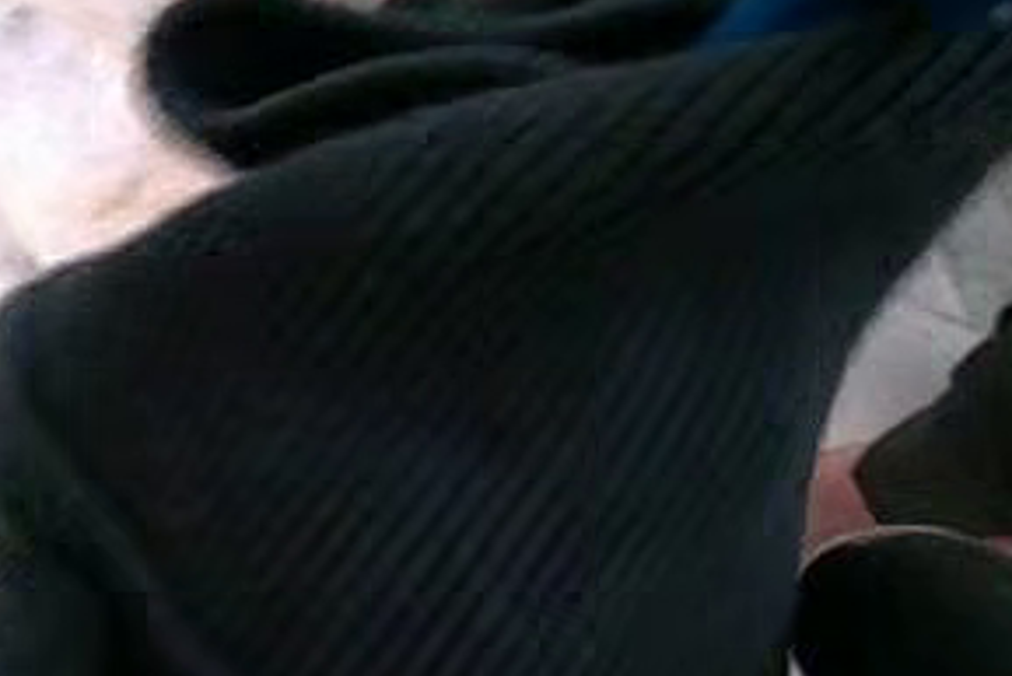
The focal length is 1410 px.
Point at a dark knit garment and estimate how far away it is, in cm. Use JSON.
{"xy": [428, 432], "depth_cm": 8.1}
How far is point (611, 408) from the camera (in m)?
0.079
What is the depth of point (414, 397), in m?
0.080
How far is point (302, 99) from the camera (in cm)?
9.4
